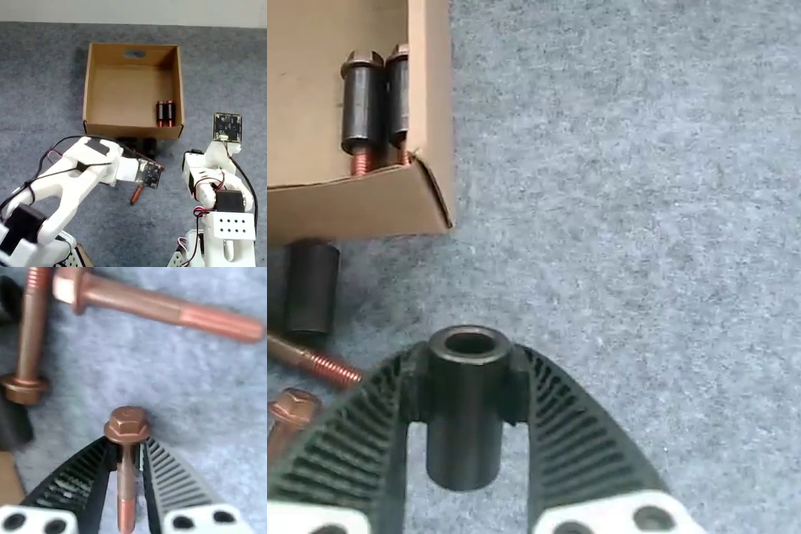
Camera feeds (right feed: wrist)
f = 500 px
What is the depth value of the spare sleeve at (311, 292)? Give it in centimeters. 19.1cm
The spare sleeve at (311, 292): how long? Give it in centimeters. 4.0cm
